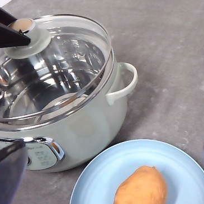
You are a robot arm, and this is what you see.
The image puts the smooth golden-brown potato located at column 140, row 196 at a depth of 31.4 centimeters.
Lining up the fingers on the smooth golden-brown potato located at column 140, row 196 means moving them 3.1 centimeters right and 15.6 centimeters down.
